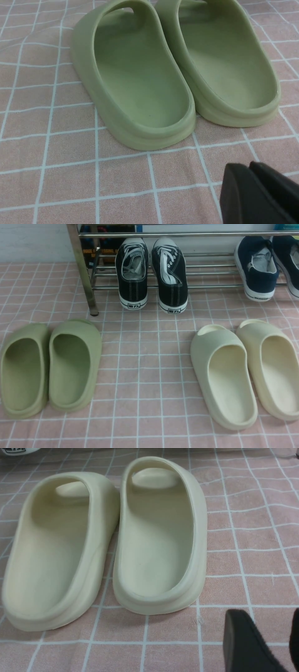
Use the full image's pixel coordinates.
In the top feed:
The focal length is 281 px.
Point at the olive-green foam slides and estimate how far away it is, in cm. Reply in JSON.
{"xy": [175, 68], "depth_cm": 29.5}
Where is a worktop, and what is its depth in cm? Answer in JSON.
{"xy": [13, 155], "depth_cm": 26.5}
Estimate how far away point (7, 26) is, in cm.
44.5
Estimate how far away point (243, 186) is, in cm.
9.7
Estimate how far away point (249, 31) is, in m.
0.321
